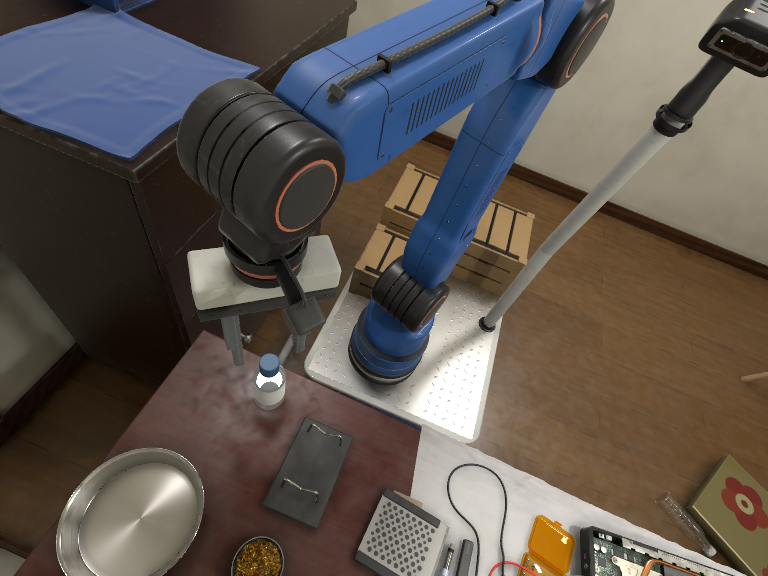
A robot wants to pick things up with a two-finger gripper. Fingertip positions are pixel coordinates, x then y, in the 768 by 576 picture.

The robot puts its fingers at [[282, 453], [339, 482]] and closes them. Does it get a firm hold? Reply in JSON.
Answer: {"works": true}

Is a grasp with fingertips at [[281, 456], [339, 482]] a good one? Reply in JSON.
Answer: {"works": true}

